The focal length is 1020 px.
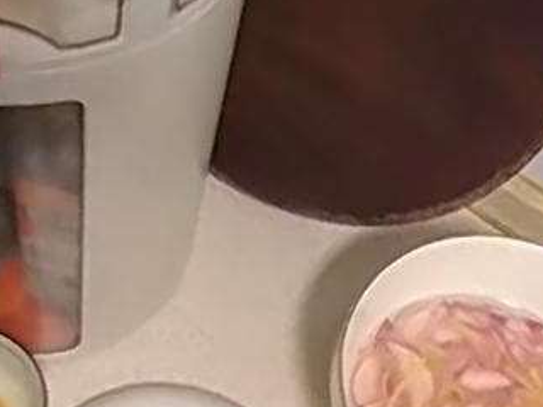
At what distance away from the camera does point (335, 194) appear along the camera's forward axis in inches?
26.98

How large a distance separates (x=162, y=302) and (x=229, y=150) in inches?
4.59

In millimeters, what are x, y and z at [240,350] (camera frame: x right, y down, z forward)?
(-22, 101, 709)

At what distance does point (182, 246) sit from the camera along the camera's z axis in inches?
27.53

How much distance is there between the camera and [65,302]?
63.5 cm

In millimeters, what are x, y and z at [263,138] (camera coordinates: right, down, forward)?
(-6, -44, 686)

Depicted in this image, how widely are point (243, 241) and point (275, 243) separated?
0.024 m

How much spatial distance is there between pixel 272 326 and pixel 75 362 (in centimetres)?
14.1

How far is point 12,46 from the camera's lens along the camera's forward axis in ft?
1.319

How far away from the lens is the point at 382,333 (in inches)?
27.25

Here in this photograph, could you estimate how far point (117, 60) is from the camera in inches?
17.02

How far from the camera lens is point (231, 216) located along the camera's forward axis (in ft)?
2.470

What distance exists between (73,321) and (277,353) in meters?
0.148

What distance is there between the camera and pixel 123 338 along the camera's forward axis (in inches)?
27.29

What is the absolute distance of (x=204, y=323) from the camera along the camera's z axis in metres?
0.714

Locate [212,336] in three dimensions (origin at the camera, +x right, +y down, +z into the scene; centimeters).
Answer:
(-4.1, 9.2, 70.9)

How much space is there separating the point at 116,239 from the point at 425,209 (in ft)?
0.644
